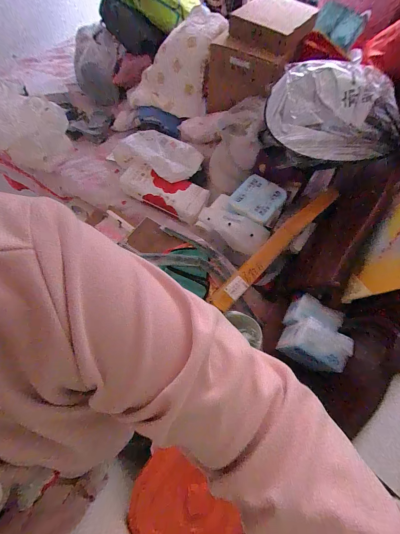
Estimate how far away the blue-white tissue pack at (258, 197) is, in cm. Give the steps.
Edge pixels: (235, 190), (280, 213)
Real size: about 21.9 cm
Size in pixels = sqrt((280 - 235)^2 + (213 - 190)^2) = 51 px
Focal length: about 230 px
Distance = focal length * real size / size in pixels = 230 * 21.9 / 51 = 98.8 cm
